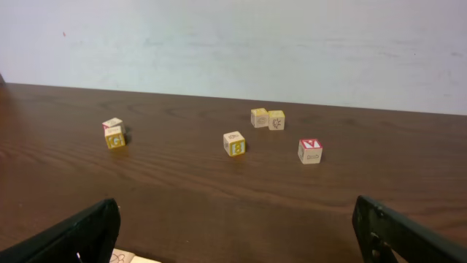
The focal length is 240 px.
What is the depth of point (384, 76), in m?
0.51
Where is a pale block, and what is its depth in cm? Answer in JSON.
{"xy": [260, 115], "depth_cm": 48.1}
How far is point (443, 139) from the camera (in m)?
0.43
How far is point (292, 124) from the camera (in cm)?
50.0
